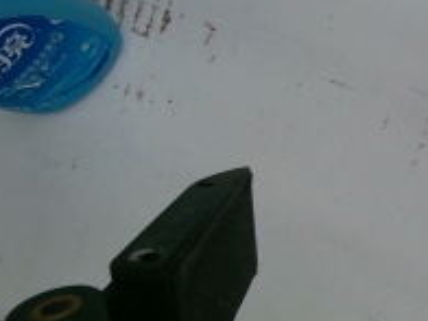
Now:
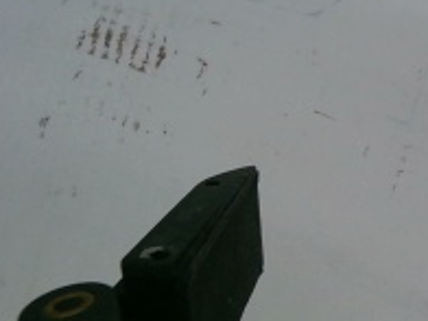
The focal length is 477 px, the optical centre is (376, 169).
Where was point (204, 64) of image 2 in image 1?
[211, 29]
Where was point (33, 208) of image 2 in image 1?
[30, 181]
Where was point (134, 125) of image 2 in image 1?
[137, 94]
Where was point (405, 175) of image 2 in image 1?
[426, 150]
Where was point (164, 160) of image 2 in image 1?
[169, 131]
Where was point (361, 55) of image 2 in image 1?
[380, 21]
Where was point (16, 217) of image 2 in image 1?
[12, 190]
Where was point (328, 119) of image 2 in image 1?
[345, 88]
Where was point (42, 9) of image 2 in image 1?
out of view
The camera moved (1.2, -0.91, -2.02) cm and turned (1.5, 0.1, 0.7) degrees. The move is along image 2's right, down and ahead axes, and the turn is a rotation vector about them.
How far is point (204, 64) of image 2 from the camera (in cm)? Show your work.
Same point in image 1: (211, 29)
Lens distortion: small
Corrected for the turn = (211, 29) rotated by (-1.5, -0.1, -0.7) degrees = (210, 44)
Disparity in y = 44 - 64 = -20 px
Pixels from centre = 44 - 169 = -125 px
Depth = (focal length * move down - pixels from centre * move ahead) / disparity = (477 * (-0.91) - (-125) * (-2.02)) / (-20) = (-434.07 - 252.5) / (-20) = -686.57 / (-20) = 34.3 cm
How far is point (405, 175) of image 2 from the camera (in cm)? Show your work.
Same point in image 1: (426, 150)
Lens distortion: small
Corrected for the turn = (426, 150) rotated by (-1.5, -0.1, -0.7) degrees = (425, 162)
Disparity in x = 425 - 405 = 20 px
Pixels from centre = 425 - 376 = 49 px
Depth = (focal length * move right - pixels from centre * move ahead) / disparity = (477 * 1.2 - 49 * (-2.02)) / 20 = (572.4 - (-98.98)) / 20 = 671.38 / 20 = 33.6 cm
